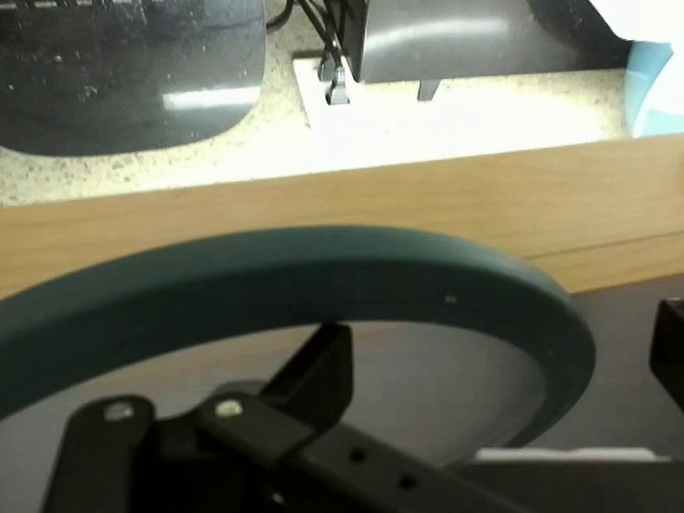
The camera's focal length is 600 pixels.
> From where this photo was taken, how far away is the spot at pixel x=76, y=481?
90mm
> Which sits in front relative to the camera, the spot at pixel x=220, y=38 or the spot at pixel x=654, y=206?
The spot at pixel x=654, y=206
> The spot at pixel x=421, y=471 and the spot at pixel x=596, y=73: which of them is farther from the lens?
The spot at pixel x=596, y=73
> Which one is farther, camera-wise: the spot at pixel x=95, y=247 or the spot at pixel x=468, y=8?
The spot at pixel x=468, y=8
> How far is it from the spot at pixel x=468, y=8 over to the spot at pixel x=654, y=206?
376mm
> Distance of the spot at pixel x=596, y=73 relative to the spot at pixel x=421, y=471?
748mm
